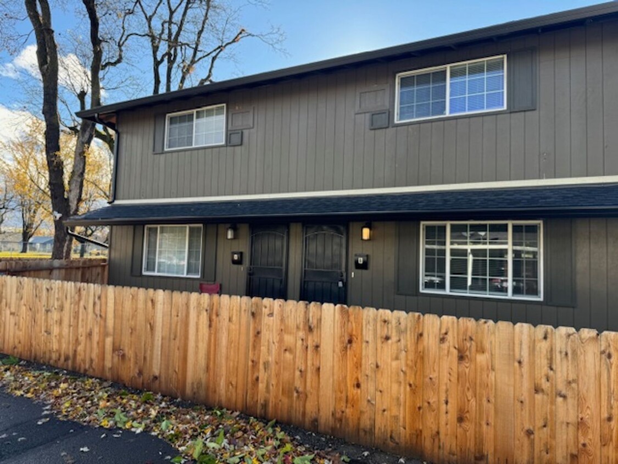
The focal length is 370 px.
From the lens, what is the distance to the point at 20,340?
5.55 m

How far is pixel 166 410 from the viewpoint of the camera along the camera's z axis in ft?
12.7

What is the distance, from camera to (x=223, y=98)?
8.64 m

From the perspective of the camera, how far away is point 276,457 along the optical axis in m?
3.04

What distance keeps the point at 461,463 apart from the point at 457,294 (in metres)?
3.56

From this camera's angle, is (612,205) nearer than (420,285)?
Yes

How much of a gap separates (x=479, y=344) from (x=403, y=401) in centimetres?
81

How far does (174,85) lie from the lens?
1889 centimetres

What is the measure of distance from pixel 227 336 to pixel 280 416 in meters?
0.98

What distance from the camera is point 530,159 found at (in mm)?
5898

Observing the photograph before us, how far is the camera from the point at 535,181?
5832 mm

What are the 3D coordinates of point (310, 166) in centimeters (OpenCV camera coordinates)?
(3, -136, 764)

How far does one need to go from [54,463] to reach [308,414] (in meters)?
2.12

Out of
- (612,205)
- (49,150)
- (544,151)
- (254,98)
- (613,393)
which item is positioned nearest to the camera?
(613,393)

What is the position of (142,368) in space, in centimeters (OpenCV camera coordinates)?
(-200, 164, 441)

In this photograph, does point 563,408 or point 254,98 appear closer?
point 563,408

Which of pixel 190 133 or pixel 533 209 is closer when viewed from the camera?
pixel 533 209

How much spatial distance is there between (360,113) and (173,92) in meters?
4.54

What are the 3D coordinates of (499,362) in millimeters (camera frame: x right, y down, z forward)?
(1509, 1033, 2914)

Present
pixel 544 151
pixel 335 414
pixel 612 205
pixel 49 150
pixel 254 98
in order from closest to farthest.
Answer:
pixel 335 414 < pixel 612 205 < pixel 544 151 < pixel 254 98 < pixel 49 150

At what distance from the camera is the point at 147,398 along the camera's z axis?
413cm

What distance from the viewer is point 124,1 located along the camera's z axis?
15828 mm

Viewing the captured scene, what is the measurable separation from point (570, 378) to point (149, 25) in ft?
67.3
